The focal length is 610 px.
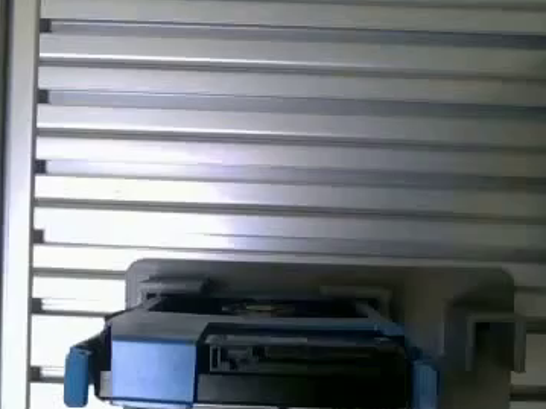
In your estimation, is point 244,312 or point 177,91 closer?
point 244,312

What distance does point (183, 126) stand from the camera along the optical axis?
348 millimetres

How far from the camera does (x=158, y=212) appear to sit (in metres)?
0.344

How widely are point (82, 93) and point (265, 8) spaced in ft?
0.378

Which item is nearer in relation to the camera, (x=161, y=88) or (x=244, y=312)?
(x=244, y=312)

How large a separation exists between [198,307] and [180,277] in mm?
67

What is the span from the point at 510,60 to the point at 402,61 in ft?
0.203

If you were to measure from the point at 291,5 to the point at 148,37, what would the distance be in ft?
0.274

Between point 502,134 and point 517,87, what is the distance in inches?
1.11

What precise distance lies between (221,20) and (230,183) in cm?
9.3

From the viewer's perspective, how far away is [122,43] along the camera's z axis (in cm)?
35.3

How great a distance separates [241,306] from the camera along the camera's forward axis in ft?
0.931

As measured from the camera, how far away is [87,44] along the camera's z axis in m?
0.353

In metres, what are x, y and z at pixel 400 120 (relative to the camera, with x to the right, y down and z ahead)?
(0.072, -0.047, 0.349)

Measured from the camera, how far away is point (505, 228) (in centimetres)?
34.7

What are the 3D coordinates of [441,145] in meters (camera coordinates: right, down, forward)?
(0.096, -0.033, 0.349)

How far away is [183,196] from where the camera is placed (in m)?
0.345

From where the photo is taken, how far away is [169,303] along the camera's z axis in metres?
0.272

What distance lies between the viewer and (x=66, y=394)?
0.175 m

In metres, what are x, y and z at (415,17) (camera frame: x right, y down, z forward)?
(0.081, -0.105, 0.353)
